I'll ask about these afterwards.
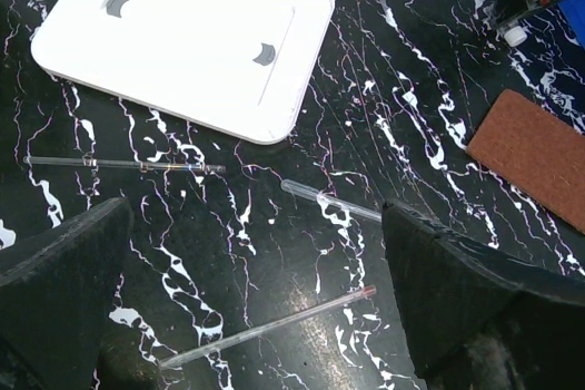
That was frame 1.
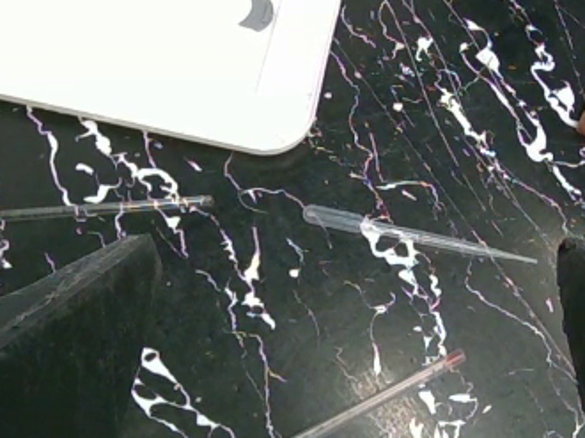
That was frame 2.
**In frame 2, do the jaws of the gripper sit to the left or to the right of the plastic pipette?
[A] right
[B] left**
[B] left

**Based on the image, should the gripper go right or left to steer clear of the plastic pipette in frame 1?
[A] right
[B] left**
[A] right

